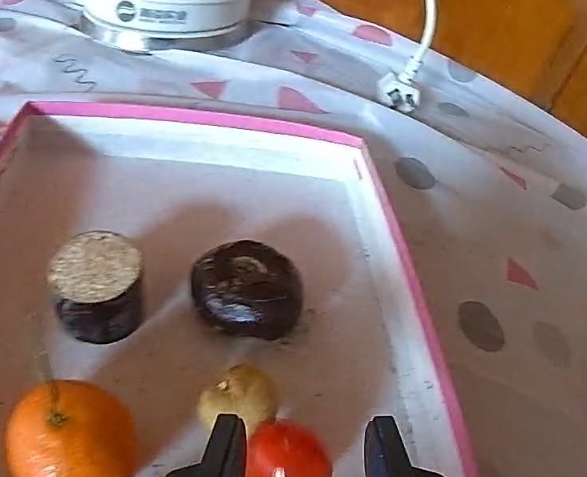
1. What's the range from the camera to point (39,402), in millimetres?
The camera is 118 mm from point (39,402).
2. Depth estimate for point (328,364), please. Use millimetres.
It's about 192 mm away.
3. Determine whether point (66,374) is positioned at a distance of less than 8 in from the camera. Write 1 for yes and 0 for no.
1
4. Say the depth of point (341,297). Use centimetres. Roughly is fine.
I'd say 22 cm.
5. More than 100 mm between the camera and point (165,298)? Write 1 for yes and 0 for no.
1
